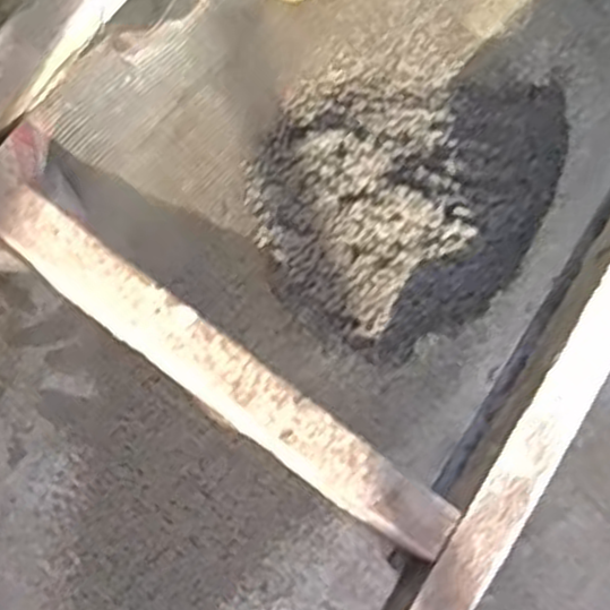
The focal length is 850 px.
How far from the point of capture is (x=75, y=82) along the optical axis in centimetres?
67.0

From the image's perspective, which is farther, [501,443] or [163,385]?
[163,385]

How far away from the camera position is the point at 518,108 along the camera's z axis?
0.857 meters

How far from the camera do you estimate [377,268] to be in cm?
75.5

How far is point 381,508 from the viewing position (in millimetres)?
647

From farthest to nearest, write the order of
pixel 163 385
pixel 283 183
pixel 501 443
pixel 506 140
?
pixel 163 385
pixel 506 140
pixel 283 183
pixel 501 443

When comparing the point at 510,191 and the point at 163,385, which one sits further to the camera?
the point at 163,385

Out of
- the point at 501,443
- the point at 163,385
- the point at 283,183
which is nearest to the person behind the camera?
the point at 501,443

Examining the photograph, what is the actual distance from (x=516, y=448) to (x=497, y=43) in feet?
1.366

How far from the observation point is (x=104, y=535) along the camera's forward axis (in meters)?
1.242

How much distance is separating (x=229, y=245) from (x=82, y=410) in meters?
0.651

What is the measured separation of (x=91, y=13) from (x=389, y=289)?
340 millimetres

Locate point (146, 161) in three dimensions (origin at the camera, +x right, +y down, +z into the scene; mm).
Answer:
(-132, -120, 692)

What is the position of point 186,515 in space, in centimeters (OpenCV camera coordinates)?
(-18.0, 31.0, 126.7)

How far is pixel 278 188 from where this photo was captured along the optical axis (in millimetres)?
750

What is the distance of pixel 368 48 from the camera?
83.1cm

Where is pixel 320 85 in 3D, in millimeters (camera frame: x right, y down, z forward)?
(11, -205, 802)

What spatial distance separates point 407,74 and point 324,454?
15.59 inches

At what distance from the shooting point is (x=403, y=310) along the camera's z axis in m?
0.755

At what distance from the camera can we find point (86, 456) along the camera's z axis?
1263 mm

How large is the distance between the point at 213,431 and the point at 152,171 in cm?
66.9
